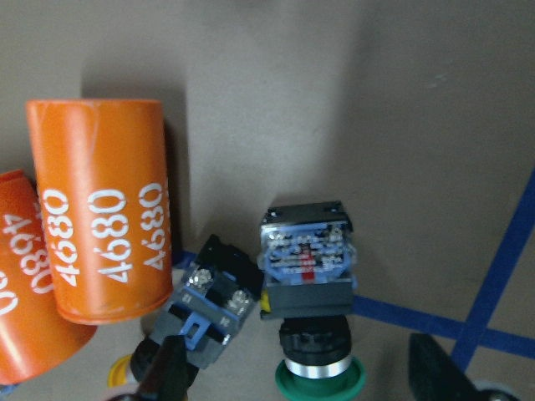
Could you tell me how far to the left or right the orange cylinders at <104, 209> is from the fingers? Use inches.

Measured left/right from the fingertips, the orange cylinders at <104, 209> sits 2.7 inches left.

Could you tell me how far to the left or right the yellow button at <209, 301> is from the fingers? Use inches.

Measured left/right from the fingertips, the yellow button at <209, 301> sits 1.4 inches left.

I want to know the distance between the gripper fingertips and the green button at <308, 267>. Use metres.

From the end effector fingertips to the green button at <308, 267> it is 0.036 metres.

